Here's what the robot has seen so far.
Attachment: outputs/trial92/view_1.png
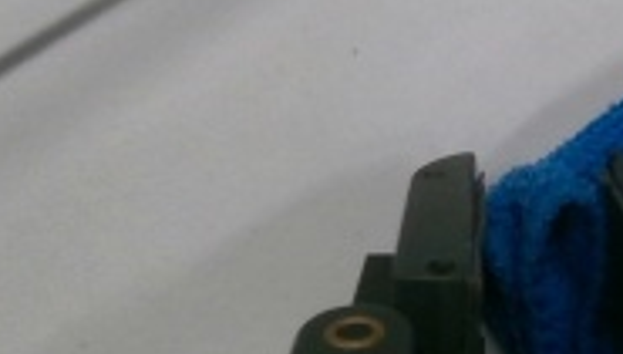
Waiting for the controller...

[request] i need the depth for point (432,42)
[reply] 5.1 in
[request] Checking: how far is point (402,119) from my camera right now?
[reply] 4.9 in
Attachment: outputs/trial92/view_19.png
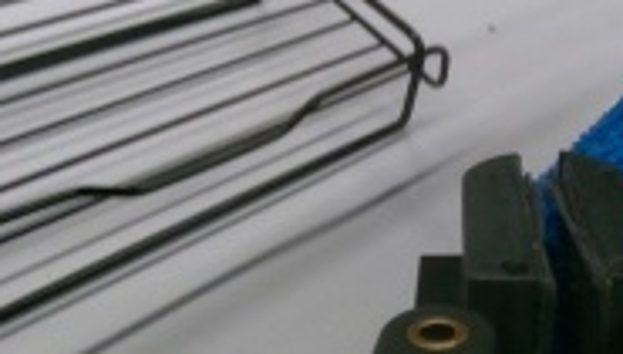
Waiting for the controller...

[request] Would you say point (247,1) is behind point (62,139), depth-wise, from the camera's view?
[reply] yes
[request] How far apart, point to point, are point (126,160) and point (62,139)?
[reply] 1.0 in
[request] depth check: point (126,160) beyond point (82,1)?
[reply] no
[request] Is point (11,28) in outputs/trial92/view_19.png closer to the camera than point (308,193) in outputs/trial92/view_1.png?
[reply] no
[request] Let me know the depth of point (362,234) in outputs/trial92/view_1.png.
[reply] 4.6 in
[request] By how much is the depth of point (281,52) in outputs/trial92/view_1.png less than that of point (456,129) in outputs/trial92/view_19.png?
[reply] 7.1 in
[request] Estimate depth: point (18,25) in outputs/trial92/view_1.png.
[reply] 5.3 in
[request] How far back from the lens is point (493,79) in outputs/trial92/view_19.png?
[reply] 13.3 in
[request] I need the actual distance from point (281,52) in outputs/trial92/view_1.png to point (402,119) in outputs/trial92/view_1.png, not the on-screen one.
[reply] 1.0 in
